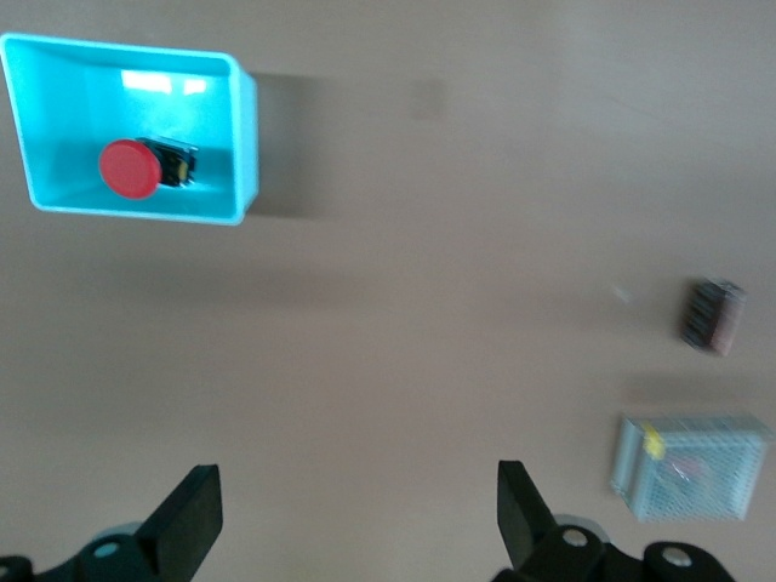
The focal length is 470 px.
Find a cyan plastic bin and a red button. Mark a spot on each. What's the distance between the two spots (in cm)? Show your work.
Cyan plastic bin: pixel (85, 96), depth: about 35.8 cm
Red button: pixel (130, 169), depth: about 30.4 cm
Offset in the image plane: about 9.6 cm
Depth offset = 35.8 - 30.4 = 5.4 cm
Straight-line distance = sqrt(offset in the image plane^2 + depth offset^2) = sqrt(9.6^2 + 5.4^2) = 11.0 cm
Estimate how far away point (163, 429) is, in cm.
46.9
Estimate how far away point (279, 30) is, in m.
0.348
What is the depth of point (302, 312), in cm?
42.7
